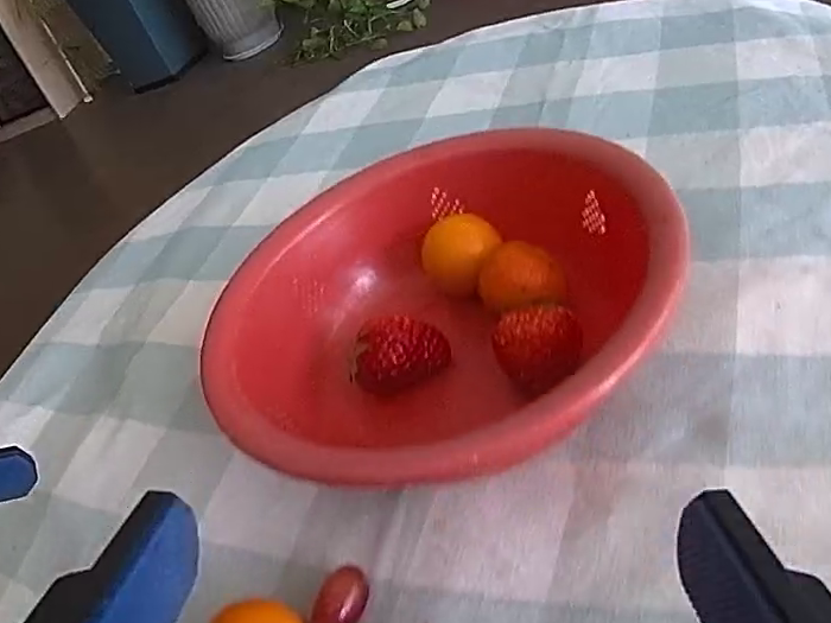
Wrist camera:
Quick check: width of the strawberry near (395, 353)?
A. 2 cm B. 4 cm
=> B.
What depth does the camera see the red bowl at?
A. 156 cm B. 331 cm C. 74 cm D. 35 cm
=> D.
